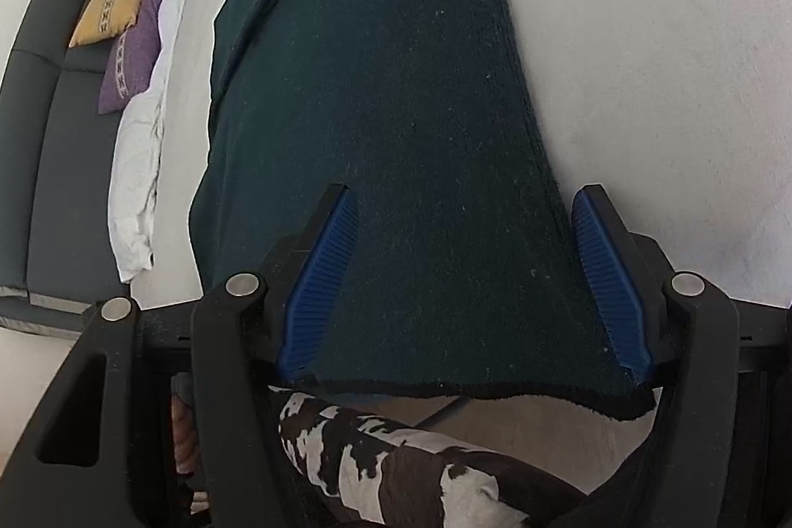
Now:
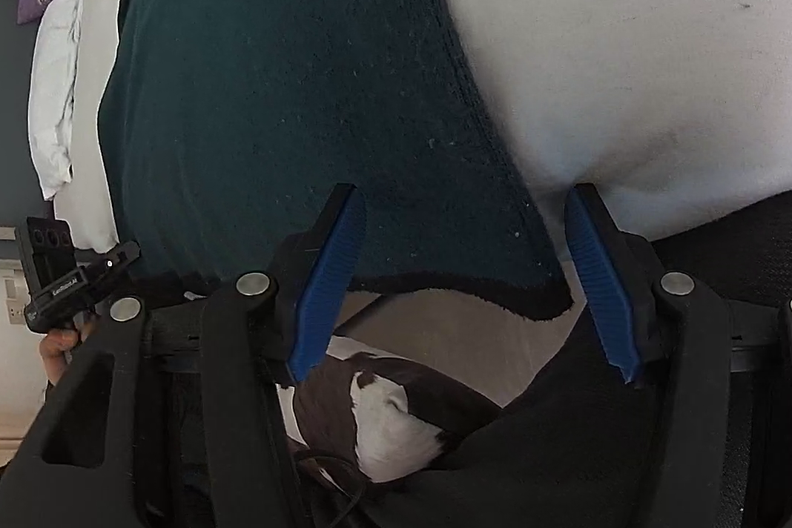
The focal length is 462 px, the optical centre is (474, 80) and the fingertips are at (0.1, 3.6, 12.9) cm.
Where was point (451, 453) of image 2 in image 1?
out of view
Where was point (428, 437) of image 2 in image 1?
[515, 522]
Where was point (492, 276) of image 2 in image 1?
[583, 386]
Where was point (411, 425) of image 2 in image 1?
[499, 511]
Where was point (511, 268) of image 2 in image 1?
[601, 380]
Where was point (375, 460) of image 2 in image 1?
out of view
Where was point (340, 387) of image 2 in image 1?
[430, 478]
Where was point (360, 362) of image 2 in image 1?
[451, 455]
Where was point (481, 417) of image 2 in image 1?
[566, 504]
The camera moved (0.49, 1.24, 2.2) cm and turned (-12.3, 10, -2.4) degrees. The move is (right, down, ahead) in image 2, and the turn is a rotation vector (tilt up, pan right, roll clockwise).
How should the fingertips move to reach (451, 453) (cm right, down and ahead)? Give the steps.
In image 1: out of view, so can't triangulate
Depth by eye ≈ 19.3 cm
Right of the camera ≈ -1.3 cm
Down from the camera ≈ 20.6 cm
Offset = (right, down, depth) - fingertips = (-1.3, 20.6, 19.3) - (0.1, 3.6, 12.9) = (-1.4, 17.0, 6.4) cm
Between the fingers? no
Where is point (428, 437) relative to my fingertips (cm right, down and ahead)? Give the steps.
In image 1: (515, 522)
Lens distortion: too large to triangulate
Depth by eye ≈ 20.1 cm
Right of the camera ≈ -2.6 cm
Down from the camera ≈ 20.0 cm
Offset = (right, down, depth) - fingertips = (-2.6, 20.0, 20.1) - (0.1, 3.6, 12.9) = (-2.7, 16.4, 7.2) cm
Between the fingers? no
